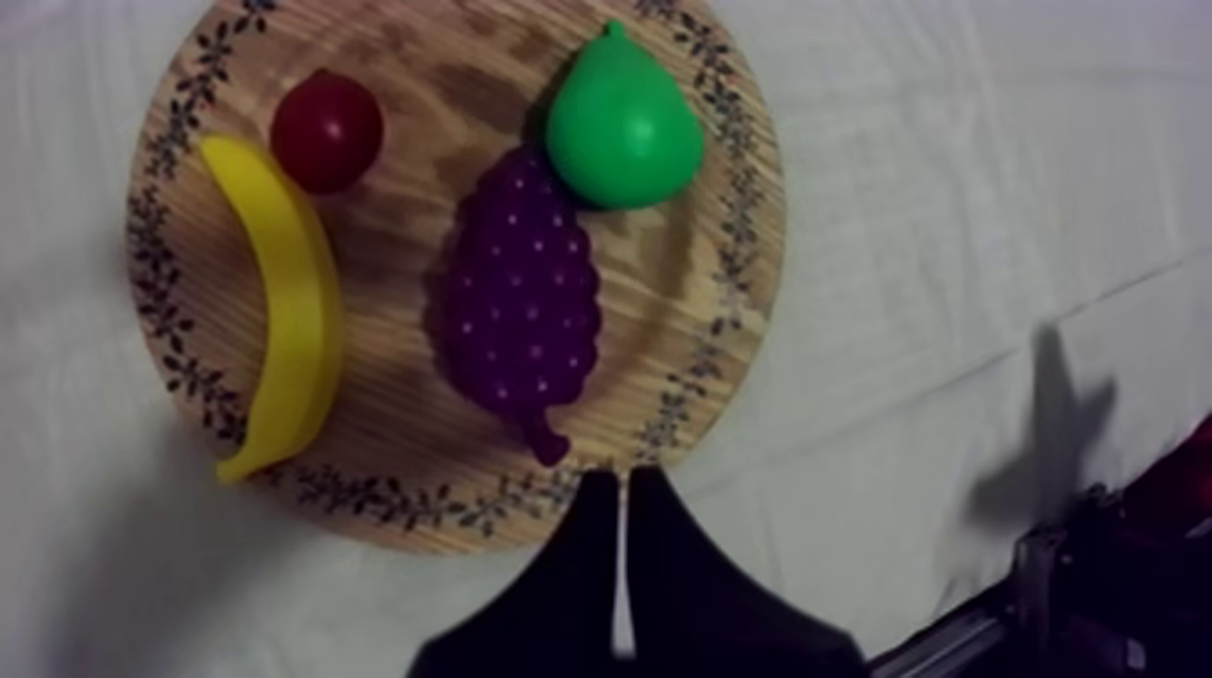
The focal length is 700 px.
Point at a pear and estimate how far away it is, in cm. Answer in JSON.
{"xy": [624, 132], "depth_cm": 27.3}
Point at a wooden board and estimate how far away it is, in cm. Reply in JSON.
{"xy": [413, 476], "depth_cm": 31.6}
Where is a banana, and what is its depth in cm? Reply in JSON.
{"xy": [305, 347], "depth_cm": 26.9}
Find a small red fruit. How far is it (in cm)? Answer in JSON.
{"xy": [325, 132], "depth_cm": 25.9}
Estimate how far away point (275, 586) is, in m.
0.309
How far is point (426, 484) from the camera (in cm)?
31.7
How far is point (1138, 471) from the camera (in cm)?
46.1
